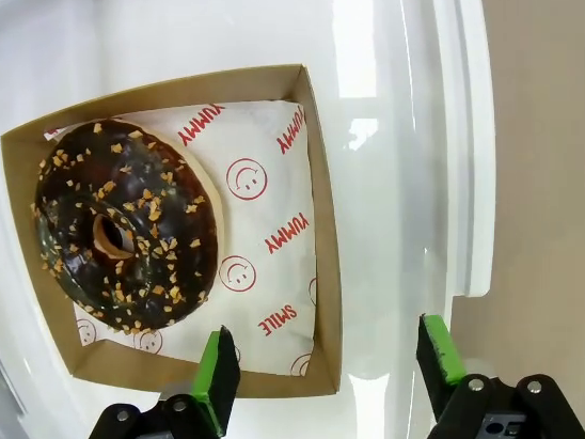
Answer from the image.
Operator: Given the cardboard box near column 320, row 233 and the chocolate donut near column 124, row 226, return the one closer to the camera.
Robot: the chocolate donut
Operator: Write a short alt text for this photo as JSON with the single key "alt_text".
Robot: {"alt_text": "A glazed donut with crunchy-looking bits on top, sitting in an open box on a shiny white surface"}
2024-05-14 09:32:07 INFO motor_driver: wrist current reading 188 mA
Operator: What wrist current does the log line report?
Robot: 188 mA
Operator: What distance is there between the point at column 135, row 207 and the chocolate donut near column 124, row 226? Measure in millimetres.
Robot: 10 mm
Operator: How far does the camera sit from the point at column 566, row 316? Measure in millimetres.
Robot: 173 mm
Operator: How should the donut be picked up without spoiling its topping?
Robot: Gently by its sides, avoiding the glaze
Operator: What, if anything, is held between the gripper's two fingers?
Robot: Nothing, the fingers are open
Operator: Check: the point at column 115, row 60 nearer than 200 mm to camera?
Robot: yes
